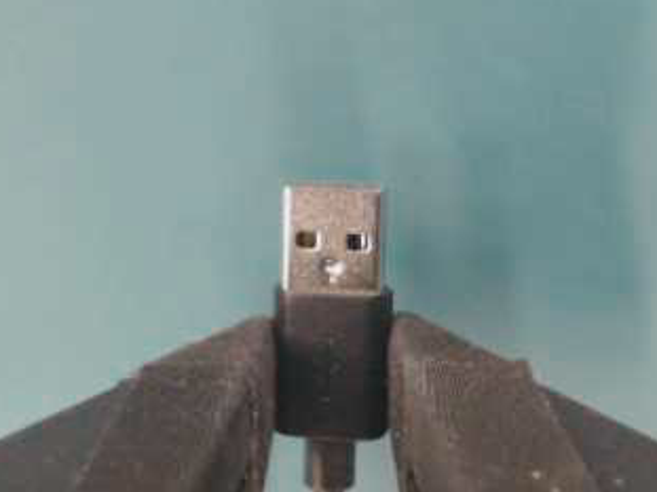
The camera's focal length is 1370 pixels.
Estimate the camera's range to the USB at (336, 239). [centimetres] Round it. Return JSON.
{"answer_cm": 16}

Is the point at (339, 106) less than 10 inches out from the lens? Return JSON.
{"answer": true}

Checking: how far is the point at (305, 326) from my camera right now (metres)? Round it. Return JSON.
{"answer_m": 0.16}

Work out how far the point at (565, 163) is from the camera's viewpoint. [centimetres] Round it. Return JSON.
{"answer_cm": 19}

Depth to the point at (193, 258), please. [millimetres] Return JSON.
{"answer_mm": 186}

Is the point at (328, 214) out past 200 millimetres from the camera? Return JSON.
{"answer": false}

